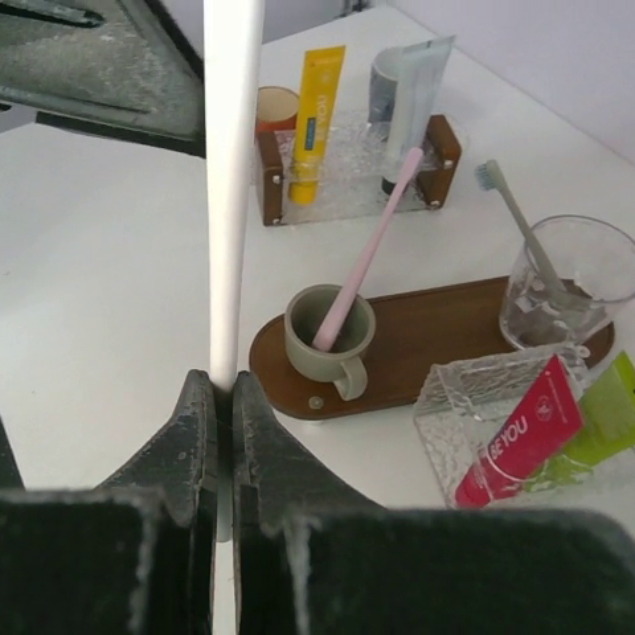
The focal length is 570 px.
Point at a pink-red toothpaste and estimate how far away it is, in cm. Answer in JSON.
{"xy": [521, 430], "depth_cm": 33.4}
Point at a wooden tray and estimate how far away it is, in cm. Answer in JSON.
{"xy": [449, 331], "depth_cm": 47.6}
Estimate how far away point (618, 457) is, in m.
0.433
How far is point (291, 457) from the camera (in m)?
0.091
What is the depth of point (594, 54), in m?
0.613
